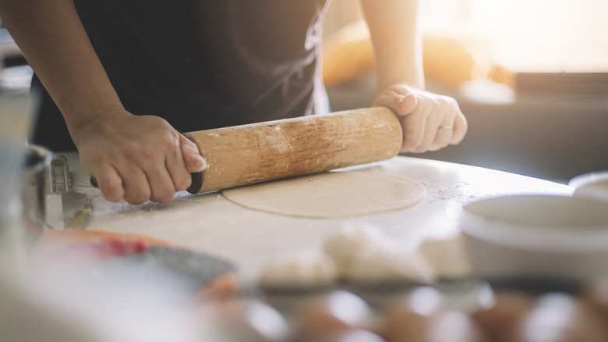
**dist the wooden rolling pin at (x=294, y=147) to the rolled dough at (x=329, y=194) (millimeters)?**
about 78 millimetres

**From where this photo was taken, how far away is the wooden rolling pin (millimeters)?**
about 754 millimetres

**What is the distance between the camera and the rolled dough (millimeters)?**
about 708 millimetres

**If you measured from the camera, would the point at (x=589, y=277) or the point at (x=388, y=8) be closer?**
the point at (x=589, y=277)

